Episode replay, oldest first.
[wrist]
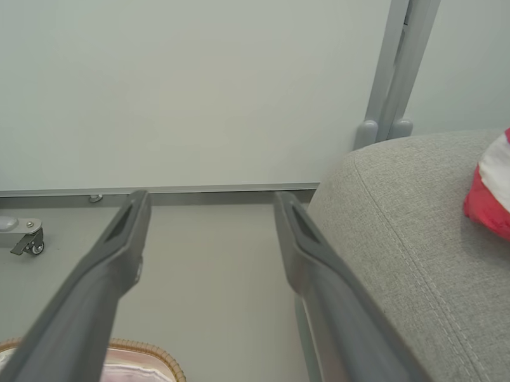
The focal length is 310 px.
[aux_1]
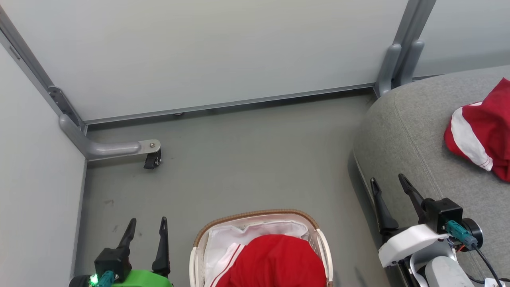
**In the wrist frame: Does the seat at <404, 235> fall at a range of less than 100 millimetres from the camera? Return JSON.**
{"result": false}

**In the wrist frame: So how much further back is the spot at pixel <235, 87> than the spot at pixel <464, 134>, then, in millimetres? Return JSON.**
{"result_mm": 197}

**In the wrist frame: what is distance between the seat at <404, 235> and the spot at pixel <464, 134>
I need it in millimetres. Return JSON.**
{"result_mm": 190}

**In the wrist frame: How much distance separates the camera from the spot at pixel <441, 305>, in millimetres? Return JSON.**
{"result_mm": 249}

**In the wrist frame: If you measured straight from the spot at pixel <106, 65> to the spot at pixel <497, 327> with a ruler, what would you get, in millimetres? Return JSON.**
{"result_mm": 631}

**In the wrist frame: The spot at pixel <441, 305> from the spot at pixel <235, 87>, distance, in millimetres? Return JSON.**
{"result_mm": 483}

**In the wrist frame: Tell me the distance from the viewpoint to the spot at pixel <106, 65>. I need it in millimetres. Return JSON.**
{"result_mm": 544}

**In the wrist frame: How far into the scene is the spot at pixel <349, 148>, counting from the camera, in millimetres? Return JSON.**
{"result_mm": 713}

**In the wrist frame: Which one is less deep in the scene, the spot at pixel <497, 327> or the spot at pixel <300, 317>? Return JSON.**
{"result": "spot at pixel <497, 327>"}

